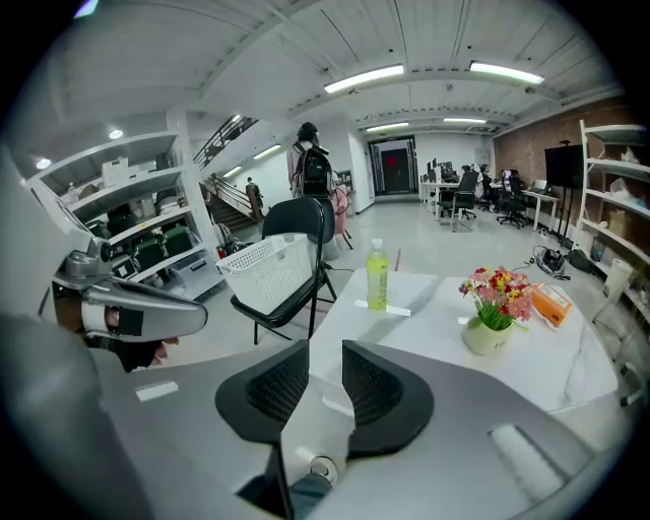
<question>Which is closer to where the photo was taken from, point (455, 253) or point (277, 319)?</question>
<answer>point (277, 319)</answer>
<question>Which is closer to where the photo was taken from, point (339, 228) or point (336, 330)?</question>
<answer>point (336, 330)</answer>
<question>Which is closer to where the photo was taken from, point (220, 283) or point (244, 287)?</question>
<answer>point (244, 287)</answer>
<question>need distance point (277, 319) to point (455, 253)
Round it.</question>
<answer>193 centimeters</answer>
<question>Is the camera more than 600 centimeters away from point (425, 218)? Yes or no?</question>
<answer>no</answer>
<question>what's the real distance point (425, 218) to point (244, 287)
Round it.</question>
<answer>356 centimeters</answer>
